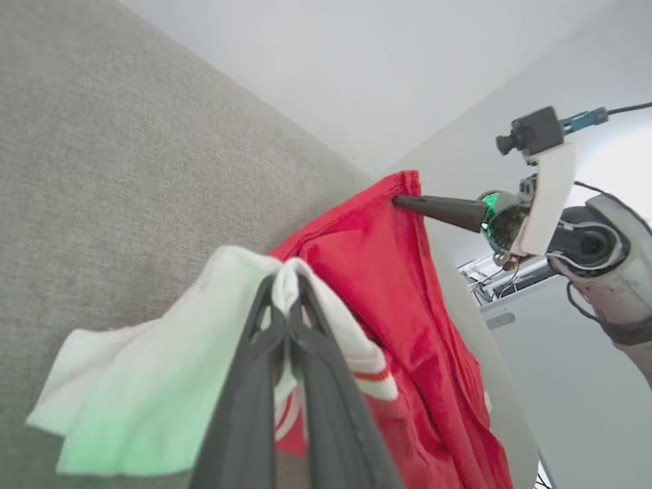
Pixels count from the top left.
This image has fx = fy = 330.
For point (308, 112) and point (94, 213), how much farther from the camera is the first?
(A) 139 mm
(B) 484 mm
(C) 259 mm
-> (B)
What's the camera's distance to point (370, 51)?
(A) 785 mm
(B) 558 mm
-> (B)
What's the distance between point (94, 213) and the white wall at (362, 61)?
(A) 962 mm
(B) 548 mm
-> (B)
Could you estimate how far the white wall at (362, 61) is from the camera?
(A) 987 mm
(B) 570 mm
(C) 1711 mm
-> (B)
